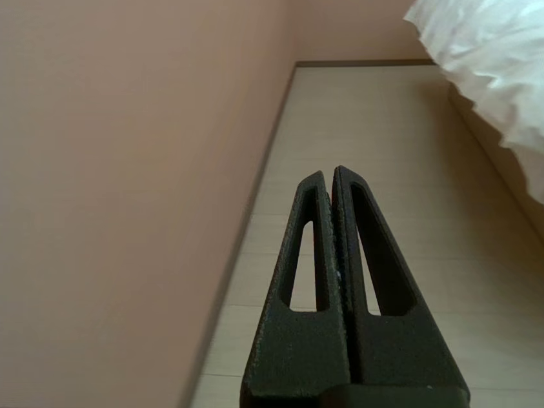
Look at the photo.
Would you say the spot at (x=375, y=87) is behind the spot at (x=258, y=148), depth-wise, from the camera's view? (Y/N)
Y.
camera to the spot at (x=268, y=150) distance pls
About 5.5 feet.
farther from camera: the spot at (x=61, y=190) or the spot at (x=235, y=105)?
The spot at (x=235, y=105).
When you look at this photo, can you tell me which of the two, the spot at (x=324, y=157) or the spot at (x=247, y=49), is positioned farther away from the camera that took it?
The spot at (x=324, y=157).
